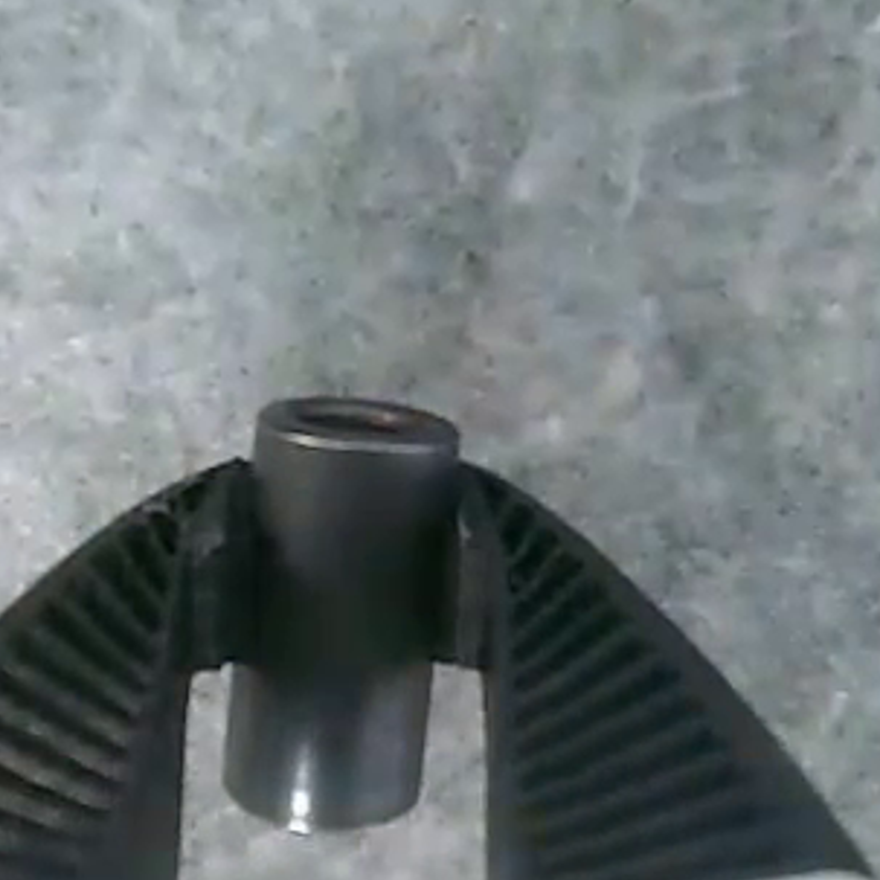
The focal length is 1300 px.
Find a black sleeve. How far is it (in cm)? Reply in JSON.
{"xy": [341, 614], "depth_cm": 11.6}
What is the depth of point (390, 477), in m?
0.116
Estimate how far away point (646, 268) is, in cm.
13.8
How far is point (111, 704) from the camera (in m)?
0.095
